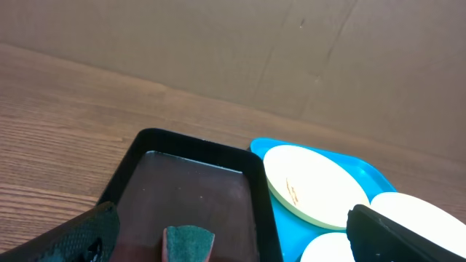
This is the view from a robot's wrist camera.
With respect to the fingers, the tray at [188, 180] is located on the left.
Counting only the direction the gripper points, the tray at [188, 180] is ahead of the jaw tips by 8 in.
